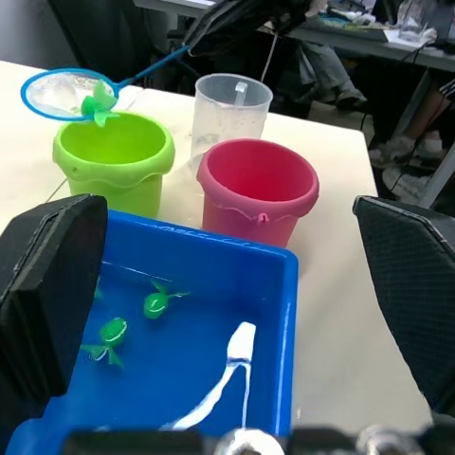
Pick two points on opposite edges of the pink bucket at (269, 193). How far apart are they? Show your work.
Real size ≈ 10.8 cm
Opposite edges: (197, 177), (314, 203)
Size in pixels = √((314 − 197)² + (203 − 177)²) = 120 px
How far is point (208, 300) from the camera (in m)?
0.31
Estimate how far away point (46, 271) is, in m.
0.06
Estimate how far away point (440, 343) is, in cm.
6.7
